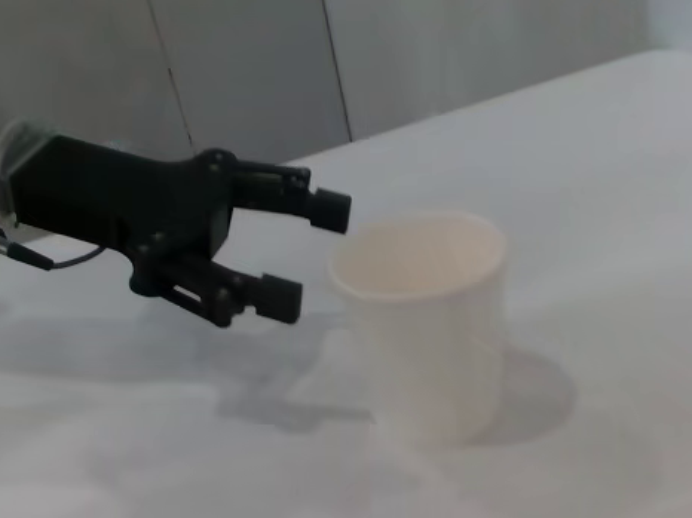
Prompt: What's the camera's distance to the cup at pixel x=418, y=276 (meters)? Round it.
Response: ~0.40 m

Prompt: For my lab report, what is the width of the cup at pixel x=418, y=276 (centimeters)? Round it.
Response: ~6 cm

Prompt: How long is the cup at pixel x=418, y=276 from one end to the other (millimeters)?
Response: ~99 mm

